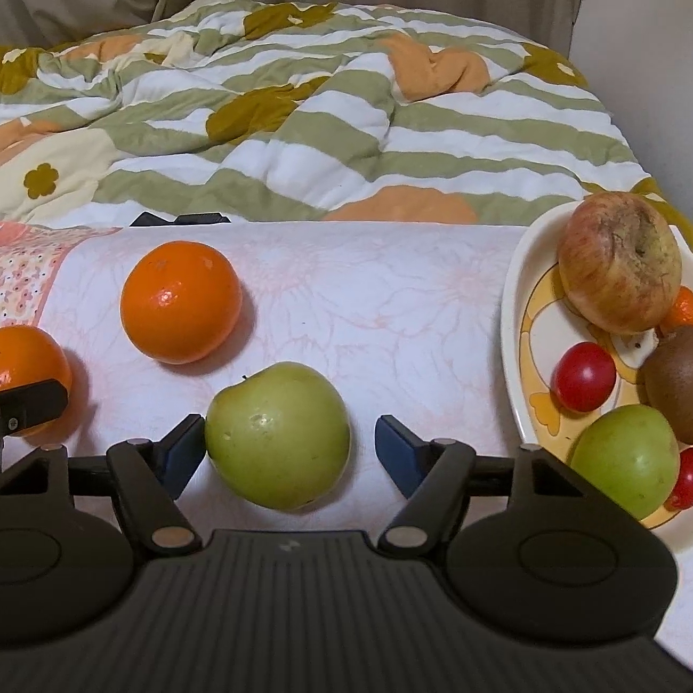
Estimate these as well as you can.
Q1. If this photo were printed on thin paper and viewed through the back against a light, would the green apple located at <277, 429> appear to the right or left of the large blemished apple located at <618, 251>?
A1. Right

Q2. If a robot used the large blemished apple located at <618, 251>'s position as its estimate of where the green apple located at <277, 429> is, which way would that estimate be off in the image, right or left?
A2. Right

